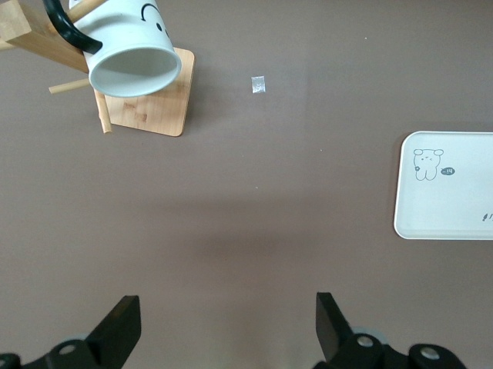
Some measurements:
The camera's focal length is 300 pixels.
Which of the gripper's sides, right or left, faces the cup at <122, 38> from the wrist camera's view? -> left
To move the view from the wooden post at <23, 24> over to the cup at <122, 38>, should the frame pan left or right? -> right
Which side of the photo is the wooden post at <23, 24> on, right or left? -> left
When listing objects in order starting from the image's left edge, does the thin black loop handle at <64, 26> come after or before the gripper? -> before
